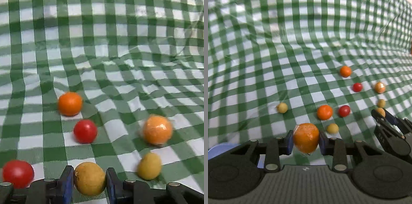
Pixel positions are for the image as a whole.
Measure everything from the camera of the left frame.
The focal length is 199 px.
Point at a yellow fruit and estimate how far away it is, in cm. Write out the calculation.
Position in the image: (90, 178)
Endpoints: (89, 161), (89, 196)
Size in the image = 196 − 161 = 35 px
Physical size ≈ 2.4 cm
Depth = focal length × physical size ÷ size in the image = 199 × 2.4 ÷ 35 = 13.6 cm
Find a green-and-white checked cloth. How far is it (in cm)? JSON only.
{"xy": [118, 40], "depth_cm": 47.3}
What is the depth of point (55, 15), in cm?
42.9
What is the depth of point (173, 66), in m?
0.458
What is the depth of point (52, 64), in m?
0.435
